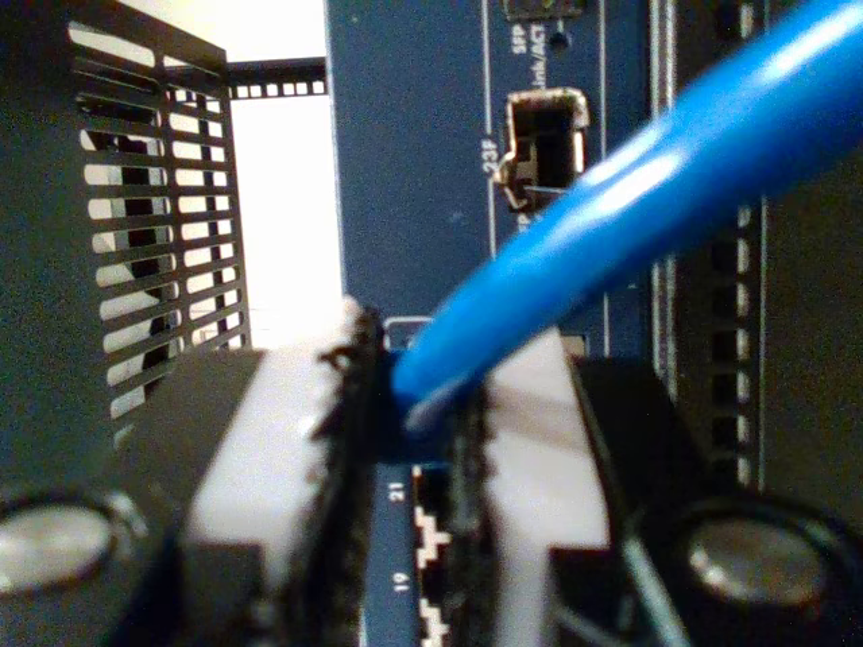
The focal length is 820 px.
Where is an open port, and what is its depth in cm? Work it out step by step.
Position in the image: (542, 135)
Opposite edges: (507, 147), (585, 161)
Size in the image = √((585 - 507)² + (161 - 147)²) = 79 px
Actual size ≈ 1.1 cm
Depth = focal length · actual size / size in the image = 820 · 1.1 / 79 = 11.4 cm
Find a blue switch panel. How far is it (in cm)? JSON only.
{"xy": [420, 177], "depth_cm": 12.2}
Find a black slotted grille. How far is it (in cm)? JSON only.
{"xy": [150, 217], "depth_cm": 40.7}
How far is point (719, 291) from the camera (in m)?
0.111
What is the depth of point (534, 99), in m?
0.118
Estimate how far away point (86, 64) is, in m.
0.356
